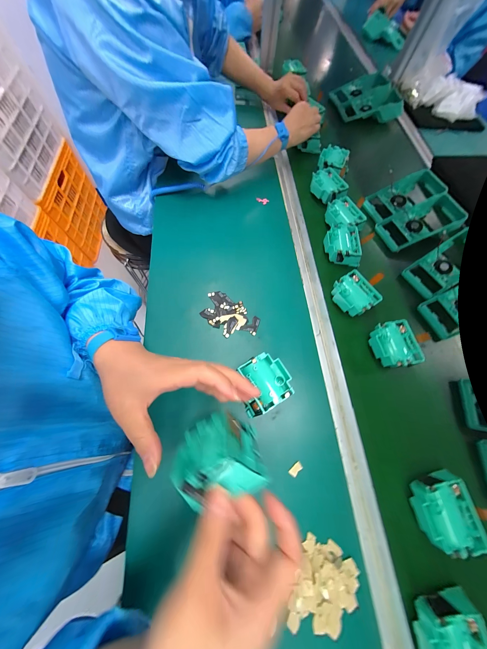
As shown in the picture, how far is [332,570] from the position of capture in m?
0.256

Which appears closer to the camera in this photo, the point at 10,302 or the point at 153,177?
the point at 10,302

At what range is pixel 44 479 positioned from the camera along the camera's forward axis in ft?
0.583

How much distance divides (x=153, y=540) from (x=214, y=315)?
332mm

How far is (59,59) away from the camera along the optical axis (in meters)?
0.339

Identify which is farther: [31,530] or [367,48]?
[367,48]

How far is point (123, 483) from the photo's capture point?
1.102ft

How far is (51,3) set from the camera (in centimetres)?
28.5

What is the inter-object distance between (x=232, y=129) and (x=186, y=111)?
0.082m

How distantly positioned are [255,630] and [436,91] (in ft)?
4.276

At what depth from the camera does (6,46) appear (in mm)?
731

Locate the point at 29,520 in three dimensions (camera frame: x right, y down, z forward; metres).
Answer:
(-0.178, 0.163, 0.171)

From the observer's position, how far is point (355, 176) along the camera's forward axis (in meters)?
0.910

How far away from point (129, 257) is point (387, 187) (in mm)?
789

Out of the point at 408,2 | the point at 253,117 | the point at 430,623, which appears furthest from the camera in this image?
the point at 408,2

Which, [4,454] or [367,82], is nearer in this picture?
[4,454]

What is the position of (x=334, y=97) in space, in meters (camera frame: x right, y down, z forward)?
(0.315, -0.781, 0.711)

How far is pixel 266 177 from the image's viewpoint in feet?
1.731

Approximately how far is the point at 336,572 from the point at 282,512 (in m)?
0.200

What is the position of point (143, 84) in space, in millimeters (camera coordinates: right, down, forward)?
(-153, -368, 316)

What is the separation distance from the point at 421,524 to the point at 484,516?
0.237ft

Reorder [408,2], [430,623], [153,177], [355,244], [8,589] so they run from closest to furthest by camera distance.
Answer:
[8,589] → [430,623] → [355,244] → [153,177] → [408,2]

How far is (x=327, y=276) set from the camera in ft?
1.511
